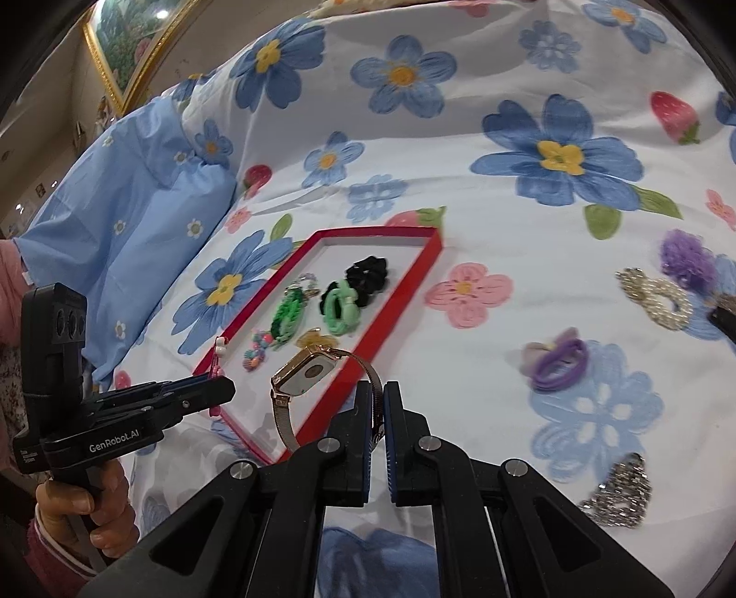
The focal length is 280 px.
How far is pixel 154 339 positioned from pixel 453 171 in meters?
0.64

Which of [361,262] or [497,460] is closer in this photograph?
[497,460]

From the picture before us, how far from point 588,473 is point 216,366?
0.875 ft

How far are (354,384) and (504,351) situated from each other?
12.6 cm

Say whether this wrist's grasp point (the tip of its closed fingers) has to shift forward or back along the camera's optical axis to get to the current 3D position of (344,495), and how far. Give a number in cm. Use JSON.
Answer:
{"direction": "back", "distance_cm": 6.3}

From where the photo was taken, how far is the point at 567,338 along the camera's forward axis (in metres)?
0.17

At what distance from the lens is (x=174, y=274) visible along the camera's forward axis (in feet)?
1.85

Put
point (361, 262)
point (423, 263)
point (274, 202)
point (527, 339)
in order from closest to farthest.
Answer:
1. point (527, 339)
2. point (423, 263)
3. point (361, 262)
4. point (274, 202)

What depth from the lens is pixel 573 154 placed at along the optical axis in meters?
0.30

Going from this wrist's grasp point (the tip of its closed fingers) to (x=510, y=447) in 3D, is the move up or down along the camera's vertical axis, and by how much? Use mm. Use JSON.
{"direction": "down", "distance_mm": 51}

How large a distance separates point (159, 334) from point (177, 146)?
23.87 inches

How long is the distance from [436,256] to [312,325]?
0.523ft

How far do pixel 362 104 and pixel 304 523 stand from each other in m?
0.56

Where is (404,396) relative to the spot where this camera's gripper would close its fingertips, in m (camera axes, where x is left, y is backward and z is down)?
(-0.023, -0.085, 0.027)

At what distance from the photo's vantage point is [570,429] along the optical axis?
0.478 ft

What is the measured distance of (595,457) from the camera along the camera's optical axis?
125 mm

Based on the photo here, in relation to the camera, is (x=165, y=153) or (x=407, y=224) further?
(x=165, y=153)

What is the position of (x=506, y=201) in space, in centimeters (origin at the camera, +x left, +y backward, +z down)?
(-16.6, -30.6, -14.3)

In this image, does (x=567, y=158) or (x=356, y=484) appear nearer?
(x=356, y=484)

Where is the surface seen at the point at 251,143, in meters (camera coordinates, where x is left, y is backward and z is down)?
(0.300, -0.551, -0.421)

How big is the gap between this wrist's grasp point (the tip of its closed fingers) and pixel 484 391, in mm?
103

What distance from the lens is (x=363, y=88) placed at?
388 millimetres

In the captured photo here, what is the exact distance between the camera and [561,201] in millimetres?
272

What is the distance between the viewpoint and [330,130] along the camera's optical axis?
47.8 centimetres

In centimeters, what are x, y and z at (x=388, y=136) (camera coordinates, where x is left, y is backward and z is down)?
(-2.6, -45.0, -33.1)

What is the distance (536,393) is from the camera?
0.17m

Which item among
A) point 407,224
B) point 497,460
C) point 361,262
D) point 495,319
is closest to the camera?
point 497,460
